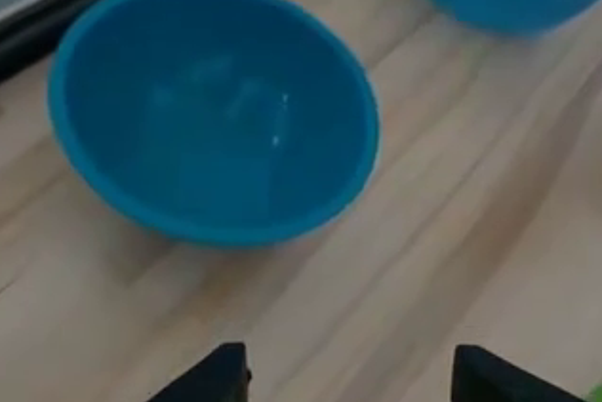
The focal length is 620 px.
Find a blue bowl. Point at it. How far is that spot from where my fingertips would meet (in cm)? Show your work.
Where the fingertips would meet: at (365, 378), depth ≈ 11.0 cm
Blue bowl: at (218, 103), depth ≈ 34.1 cm
Ahead = object depth - fingertip depth = 34.1 - 11.0 = 23.1 cm
Right of the fingertips ≈ -6.0 cm
Down from the fingertips ≈ -11.2 cm
Total distance = √(ahead² + right² + down²) = √(23.1² + (-6.0)² + (-11.2)²) = 26.4 cm
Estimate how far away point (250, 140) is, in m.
0.345
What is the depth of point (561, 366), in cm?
35.0
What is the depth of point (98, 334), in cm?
29.1
